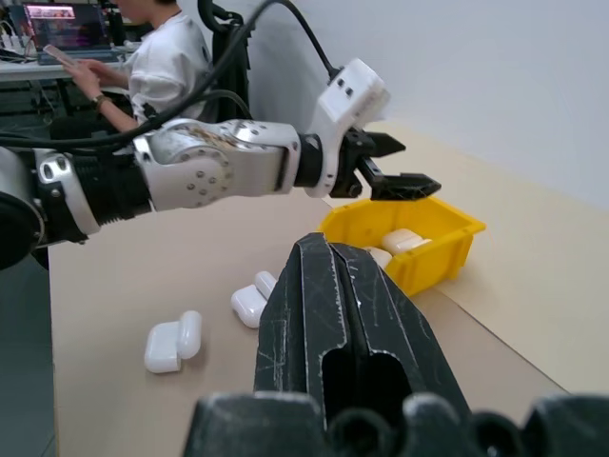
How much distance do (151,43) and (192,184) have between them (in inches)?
37.74

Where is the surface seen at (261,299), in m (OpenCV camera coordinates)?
(-0.037, 0.072, 0.376)

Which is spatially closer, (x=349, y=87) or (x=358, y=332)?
(x=358, y=332)

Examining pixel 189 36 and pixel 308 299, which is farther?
pixel 189 36

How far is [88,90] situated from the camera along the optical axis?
108.8cm

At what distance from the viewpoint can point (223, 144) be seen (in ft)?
0.922

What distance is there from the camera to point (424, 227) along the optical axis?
46.9cm

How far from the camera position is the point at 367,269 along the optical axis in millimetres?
75

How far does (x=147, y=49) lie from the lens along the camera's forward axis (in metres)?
1.041

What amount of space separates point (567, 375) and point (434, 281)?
0.483 ft

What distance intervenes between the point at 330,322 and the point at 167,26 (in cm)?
122.9

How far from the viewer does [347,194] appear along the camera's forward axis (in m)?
0.373

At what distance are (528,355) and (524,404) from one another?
0.196 feet

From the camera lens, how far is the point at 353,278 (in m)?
0.072

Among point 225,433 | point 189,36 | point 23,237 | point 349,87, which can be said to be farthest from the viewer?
point 189,36

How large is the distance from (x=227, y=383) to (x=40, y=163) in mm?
228

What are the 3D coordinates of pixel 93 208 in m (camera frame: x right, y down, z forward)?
(-0.144, -0.013, 0.264)

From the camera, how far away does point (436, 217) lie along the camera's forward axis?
453 mm

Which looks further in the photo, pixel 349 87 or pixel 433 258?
pixel 433 258

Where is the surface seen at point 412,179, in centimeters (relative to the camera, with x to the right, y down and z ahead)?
(10.7, -4.6, 35.5)

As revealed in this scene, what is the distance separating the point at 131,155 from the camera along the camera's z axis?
0.271 metres

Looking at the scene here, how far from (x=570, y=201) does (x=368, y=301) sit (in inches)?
28.90

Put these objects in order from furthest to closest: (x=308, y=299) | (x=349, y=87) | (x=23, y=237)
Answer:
1. (x=349, y=87)
2. (x=23, y=237)
3. (x=308, y=299)
